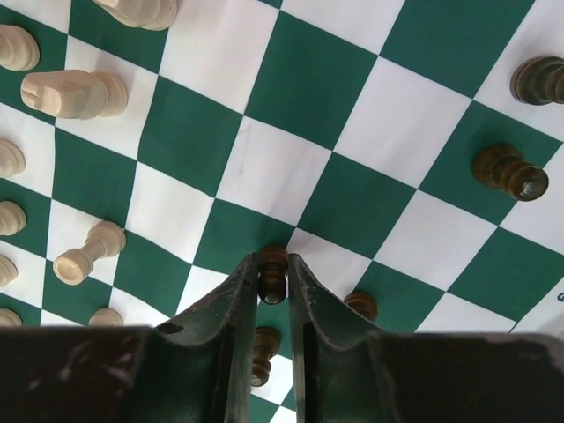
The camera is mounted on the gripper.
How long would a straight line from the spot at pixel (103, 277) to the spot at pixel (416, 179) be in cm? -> 15.8 cm
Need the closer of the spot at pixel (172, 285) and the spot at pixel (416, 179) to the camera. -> the spot at pixel (416, 179)
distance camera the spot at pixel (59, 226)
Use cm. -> 16.7 cm
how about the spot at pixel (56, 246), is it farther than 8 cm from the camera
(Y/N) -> Y
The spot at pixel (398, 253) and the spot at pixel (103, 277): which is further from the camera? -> the spot at pixel (103, 277)
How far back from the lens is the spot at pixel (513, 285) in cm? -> 14.9 cm
